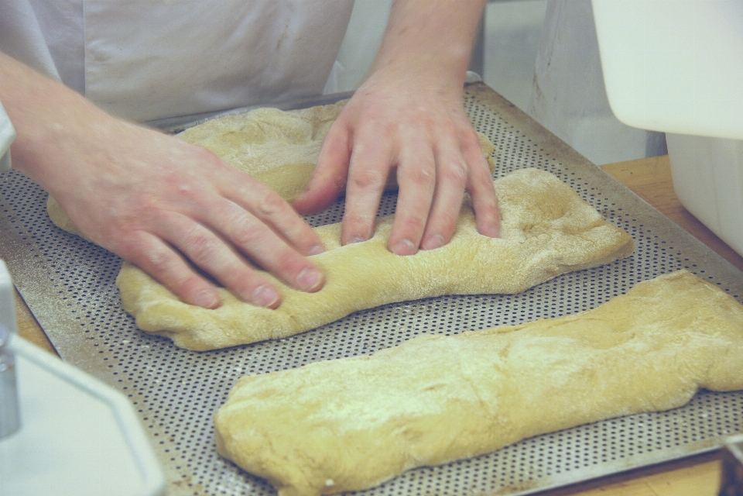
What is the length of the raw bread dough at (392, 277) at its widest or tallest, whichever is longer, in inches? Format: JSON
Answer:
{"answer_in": 13.8}
